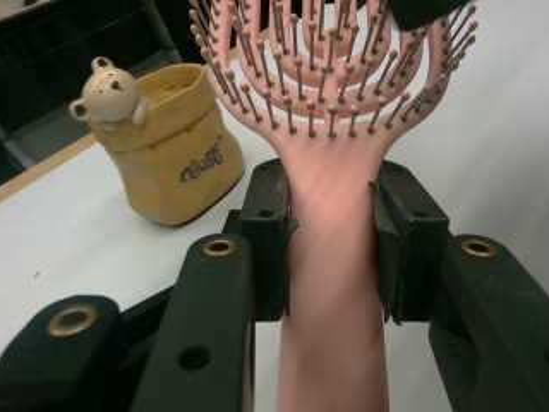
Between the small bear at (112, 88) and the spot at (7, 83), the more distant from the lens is the spot at (7, 83).
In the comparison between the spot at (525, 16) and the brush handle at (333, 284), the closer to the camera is the brush handle at (333, 284).
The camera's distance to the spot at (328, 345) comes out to 3 inches.
